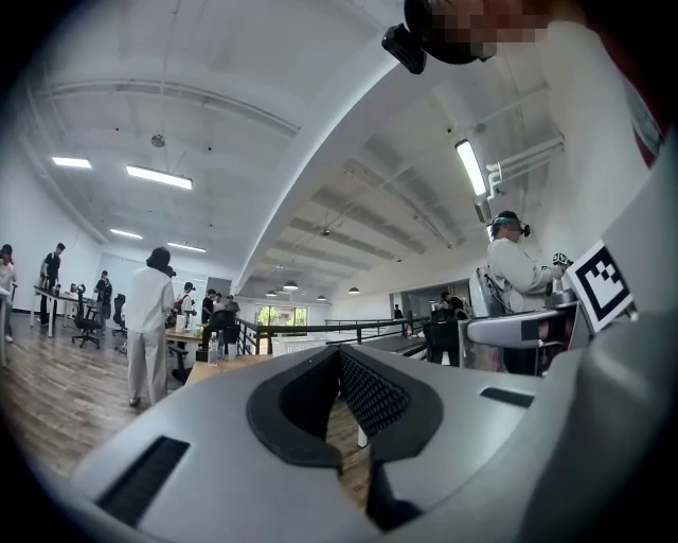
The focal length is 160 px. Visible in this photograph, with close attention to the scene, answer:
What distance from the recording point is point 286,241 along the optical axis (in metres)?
5.446

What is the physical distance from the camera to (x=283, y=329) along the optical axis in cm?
175.7

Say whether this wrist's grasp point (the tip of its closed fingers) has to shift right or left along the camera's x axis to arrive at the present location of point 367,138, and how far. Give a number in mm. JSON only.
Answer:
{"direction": "right", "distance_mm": 169}

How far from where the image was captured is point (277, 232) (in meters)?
1.915

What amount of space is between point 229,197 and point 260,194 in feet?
2.631

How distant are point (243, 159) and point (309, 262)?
5.217m

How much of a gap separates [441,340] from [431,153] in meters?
2.744

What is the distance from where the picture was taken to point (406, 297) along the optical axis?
671.1cm

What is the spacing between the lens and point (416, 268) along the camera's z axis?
620.1 cm

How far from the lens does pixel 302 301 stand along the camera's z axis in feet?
25.309

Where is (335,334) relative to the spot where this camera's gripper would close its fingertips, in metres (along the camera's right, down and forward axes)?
(-0.172, 3.149, 7.383)

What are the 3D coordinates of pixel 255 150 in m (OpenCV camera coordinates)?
(-1.367, -1.970, 2.116)

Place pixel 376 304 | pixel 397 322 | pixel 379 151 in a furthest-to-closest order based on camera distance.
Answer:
pixel 376 304, pixel 397 322, pixel 379 151

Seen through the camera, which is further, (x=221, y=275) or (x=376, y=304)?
(x=376, y=304)

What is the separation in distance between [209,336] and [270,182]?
115.92 inches

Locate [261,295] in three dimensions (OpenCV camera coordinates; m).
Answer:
(-3.571, 1.211, 6.918)

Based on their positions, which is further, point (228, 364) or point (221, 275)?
point (221, 275)

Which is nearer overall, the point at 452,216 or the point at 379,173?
the point at 379,173

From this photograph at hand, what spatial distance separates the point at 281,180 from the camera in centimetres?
286.0

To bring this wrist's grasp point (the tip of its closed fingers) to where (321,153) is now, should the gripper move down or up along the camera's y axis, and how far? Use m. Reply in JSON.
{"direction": "up", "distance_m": 0.826}

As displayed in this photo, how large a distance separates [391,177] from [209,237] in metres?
5.882

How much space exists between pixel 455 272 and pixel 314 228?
17.049 ft

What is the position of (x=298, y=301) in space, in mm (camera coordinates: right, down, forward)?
(-1976, 1595, 7612)

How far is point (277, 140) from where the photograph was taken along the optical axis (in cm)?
200.3

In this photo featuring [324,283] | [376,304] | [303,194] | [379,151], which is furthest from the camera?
[324,283]

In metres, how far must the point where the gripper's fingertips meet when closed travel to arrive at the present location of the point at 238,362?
1.366

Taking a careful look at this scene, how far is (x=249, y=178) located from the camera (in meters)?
2.697
